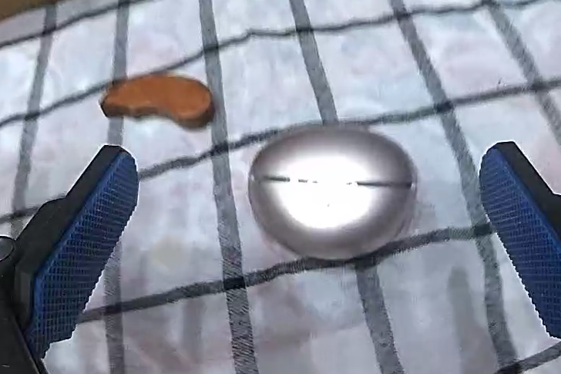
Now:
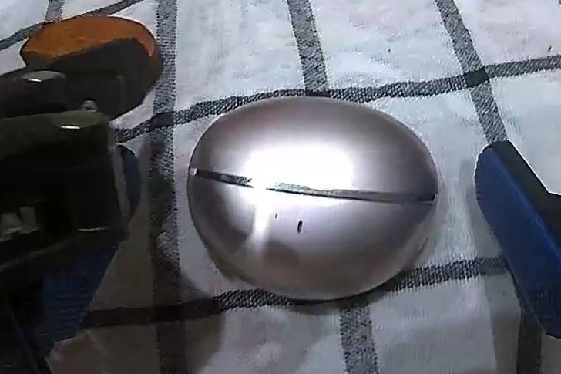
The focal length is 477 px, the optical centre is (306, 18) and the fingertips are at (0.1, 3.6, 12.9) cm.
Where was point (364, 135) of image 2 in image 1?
[367, 148]
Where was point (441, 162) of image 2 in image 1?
[420, 164]
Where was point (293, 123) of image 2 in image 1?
[318, 143]
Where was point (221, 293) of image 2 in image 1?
[272, 265]
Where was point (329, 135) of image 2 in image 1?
[344, 150]
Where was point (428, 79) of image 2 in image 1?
[408, 110]
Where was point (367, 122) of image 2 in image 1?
[367, 140]
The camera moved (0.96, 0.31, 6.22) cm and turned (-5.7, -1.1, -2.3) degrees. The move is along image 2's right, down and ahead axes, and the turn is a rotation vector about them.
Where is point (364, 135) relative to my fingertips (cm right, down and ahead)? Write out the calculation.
In image 1: (367, 148)
Lens distortion: too large to triangulate
Depth by eye ≈ 11.2 cm
Right of the camera = (x - centre x) × depth / focal length = (364 - 306) × 11.2 / 477 = 1.4 cm
Down from the camera = (y - centre y) × depth / focal length = (135 - 18) × 11.2 / 477 = 2.7 cm
Offset = (right, down, depth) - fingertips = (1.4, 2.7, 11.2) - (0.1, 3.6, 12.9) = (1.3, -0.9, -1.7) cm
Would the fingertips close on that exact spot? maybe
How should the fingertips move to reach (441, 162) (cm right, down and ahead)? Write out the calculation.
In image 1: (420, 164)
Lens distortion: too large to triangulate
Depth by eye ≈ 13.1 cm
Right of the camera ≈ 4.0 cm
Down from the camera ≈ 4.2 cm
Offset = (right, down, depth) - fingertips = (4.0, 4.2, 13.1) - (0.1, 3.6, 12.9) = (3.9, 0.6, 0.2) cm
Would the fingertips close on that exact spot? maybe
